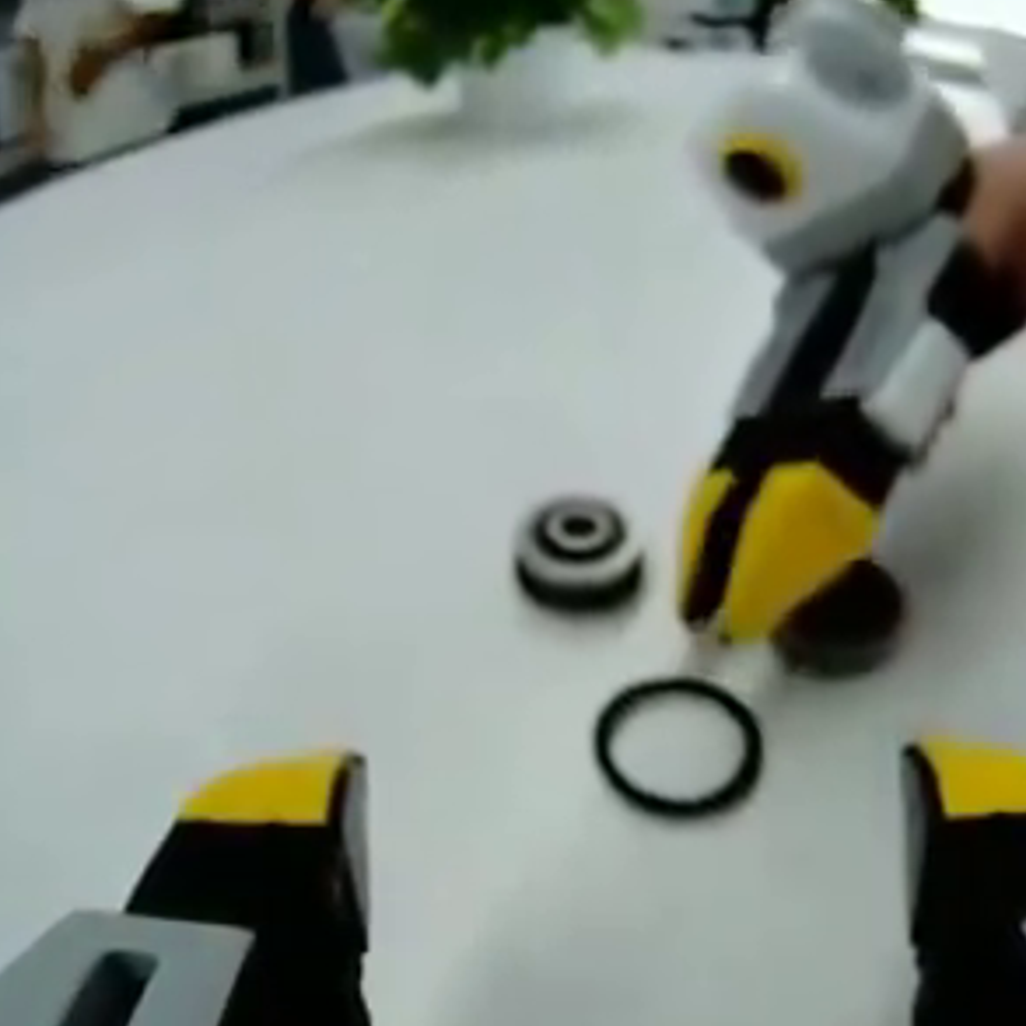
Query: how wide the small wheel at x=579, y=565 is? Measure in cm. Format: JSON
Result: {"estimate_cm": 4.0}
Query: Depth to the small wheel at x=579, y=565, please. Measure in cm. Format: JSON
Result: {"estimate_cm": 22.7}
